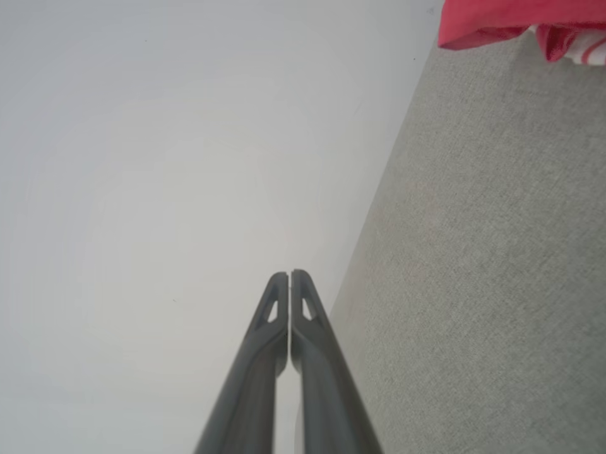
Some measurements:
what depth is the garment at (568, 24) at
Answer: 125 mm.
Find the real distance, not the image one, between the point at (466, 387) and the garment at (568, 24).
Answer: 193 mm.
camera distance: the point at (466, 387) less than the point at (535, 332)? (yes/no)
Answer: No.
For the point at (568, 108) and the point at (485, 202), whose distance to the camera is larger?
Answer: The point at (485, 202).
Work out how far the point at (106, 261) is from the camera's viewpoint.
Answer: 584 mm.
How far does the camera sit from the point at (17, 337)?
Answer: 619 mm.
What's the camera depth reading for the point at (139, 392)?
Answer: 730 mm.
